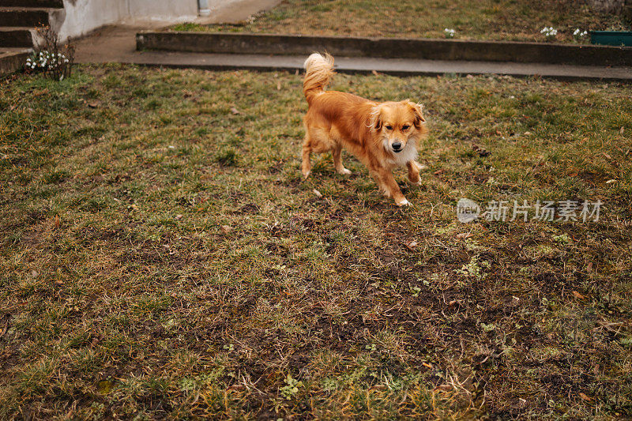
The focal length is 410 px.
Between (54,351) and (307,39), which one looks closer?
(54,351)

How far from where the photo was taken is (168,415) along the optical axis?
7.57ft

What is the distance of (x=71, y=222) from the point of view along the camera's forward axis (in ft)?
12.9

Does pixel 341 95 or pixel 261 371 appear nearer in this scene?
pixel 261 371

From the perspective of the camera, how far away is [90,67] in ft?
24.6

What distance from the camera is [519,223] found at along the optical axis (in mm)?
3693

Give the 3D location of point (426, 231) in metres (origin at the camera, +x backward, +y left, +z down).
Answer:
(-3.71, -1.01, 0.19)

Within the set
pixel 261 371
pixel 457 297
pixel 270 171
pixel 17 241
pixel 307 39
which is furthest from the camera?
pixel 307 39

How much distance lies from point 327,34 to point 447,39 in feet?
8.36

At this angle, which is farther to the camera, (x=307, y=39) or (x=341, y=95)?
(x=307, y=39)

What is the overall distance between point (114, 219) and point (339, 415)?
2.88 m

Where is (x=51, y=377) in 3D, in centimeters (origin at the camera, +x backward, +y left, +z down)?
(-251, 162, 102)

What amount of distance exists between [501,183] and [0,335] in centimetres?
449

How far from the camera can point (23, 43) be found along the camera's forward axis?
7293 mm

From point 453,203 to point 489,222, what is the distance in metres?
0.41

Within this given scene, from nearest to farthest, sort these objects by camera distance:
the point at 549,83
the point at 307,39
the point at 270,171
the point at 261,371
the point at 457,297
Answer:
the point at 261,371
the point at 457,297
the point at 270,171
the point at 549,83
the point at 307,39

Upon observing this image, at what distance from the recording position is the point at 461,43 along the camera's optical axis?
770cm

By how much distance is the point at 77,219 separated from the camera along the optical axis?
3945 millimetres

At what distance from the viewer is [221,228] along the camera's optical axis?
3.85m

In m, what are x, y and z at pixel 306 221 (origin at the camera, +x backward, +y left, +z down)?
(-3.93, 0.09, 0.11)

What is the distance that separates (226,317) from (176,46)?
7.29 m

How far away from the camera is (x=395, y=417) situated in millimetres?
2258

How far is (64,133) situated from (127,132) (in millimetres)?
779
